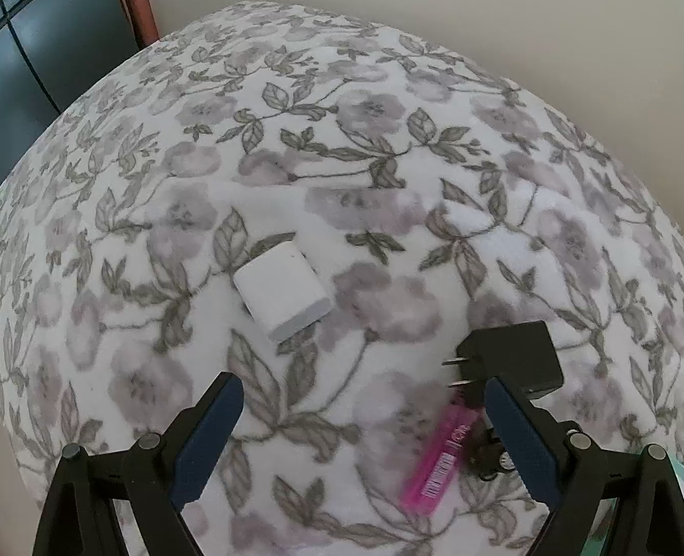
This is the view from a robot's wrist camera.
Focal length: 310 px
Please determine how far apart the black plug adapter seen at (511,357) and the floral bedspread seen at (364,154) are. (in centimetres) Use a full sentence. The straight-line distance between the black plug adapter seen at (511,357) and the floral bedspread seen at (364,154) is 17.7 centimetres.
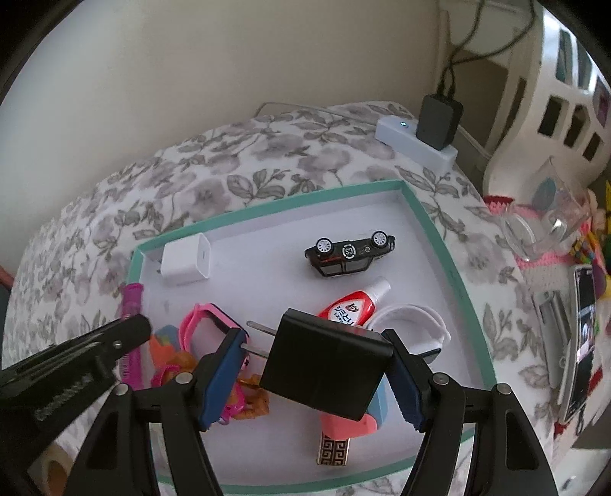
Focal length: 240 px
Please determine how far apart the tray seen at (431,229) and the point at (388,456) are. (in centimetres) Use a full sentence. The straight-line distance between the tray seen at (431,229) and the point at (388,456) is 18.5 centimetres.
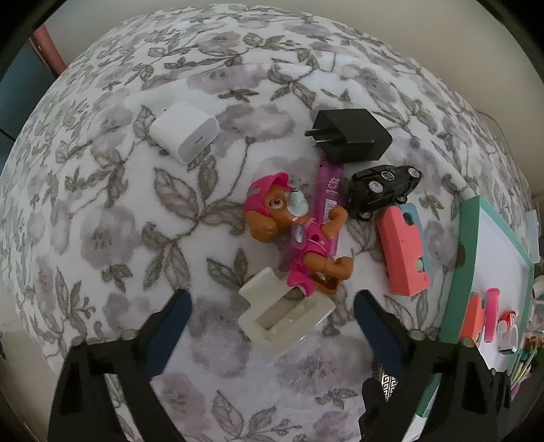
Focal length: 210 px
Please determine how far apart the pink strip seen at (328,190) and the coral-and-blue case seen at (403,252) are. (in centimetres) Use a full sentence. The straight-line distance between the pink strip seen at (328,190) and the coral-and-blue case seen at (403,252) is 7.0 centimetres.
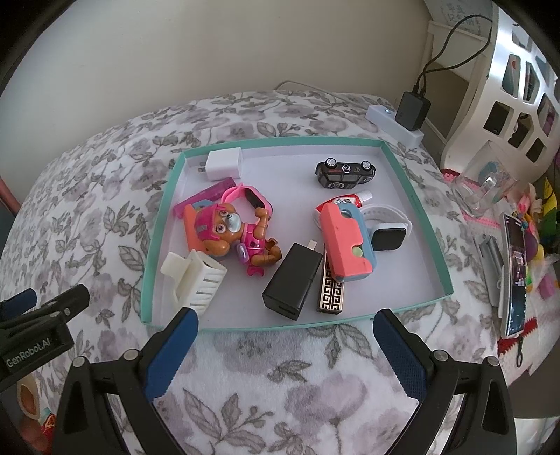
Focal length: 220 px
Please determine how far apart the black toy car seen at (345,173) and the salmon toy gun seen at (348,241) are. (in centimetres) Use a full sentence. The straight-line distance between the black toy car seen at (345,173) and the salmon toy gun seen at (348,241) is 9.6 centimetres.
